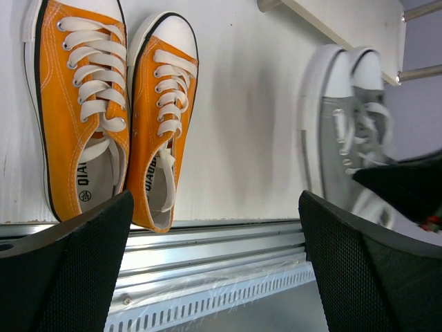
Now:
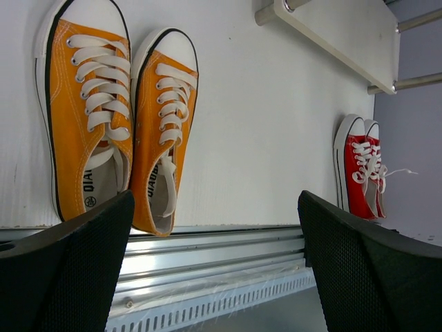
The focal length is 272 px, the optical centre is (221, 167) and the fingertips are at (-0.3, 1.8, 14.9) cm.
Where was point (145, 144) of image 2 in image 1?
[143, 135]
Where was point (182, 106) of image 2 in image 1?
[182, 95]
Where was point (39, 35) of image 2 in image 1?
[27, 17]
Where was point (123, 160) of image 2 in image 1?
[119, 152]
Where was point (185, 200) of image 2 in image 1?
[184, 194]
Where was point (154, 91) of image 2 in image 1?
[152, 79]
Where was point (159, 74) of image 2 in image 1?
[157, 61]
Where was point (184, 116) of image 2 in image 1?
[184, 106]
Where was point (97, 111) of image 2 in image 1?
[90, 100]
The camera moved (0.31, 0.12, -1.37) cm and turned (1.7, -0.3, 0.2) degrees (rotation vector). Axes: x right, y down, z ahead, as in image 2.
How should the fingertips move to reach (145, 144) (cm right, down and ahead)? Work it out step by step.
In image 1: (143, 135)
Lens distortion: small
Without the rotation = (143, 135) rotated by (-1.7, 0.3, -0.2) degrees = (145, 143)
Parallax in y = 143 - 144 = -1 px, too small to triangulate
Depth by eye ≈ 28.8 cm
Right of the camera = (x - centre x) · depth / focal length = (145 - 221) · 28.8 / 272 = -8.0 cm
Down from the camera = (y - centre y) · depth / focal length = (144 - 167) · 28.8 / 272 = -2.4 cm
Offset = (right, down, depth) - fingertips = (-8.0, -2.4, 28.8) - (-0.3, 1.8, 14.9) = (-7.7, -4.2, 13.9) cm
Is that point where the fingertips would close? no
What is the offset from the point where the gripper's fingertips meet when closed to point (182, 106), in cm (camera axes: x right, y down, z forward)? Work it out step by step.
In image 1: (182, 95)
Lens distortion: small
Without the rotation = (182, 95) rotated by (-1.7, 0.3, -0.2) degrees = (183, 104)
Parallax in y = 104 - 106 = -2 px, too small to triangulate
Depth by eye ≈ 31.2 cm
Right of the camera = (x - centre x) · depth / focal length = (182 - 221) · 31.2 / 272 = -4.5 cm
Down from the camera = (y - centre y) · depth / focal length = (106 - 167) · 31.2 / 272 = -7.0 cm
Offset = (right, down, depth) - fingertips = (-4.5, -7.0, 31.2) - (-0.3, 1.8, 14.9) = (-4.2, -8.8, 16.3) cm
Is that point where the fingertips would close? no
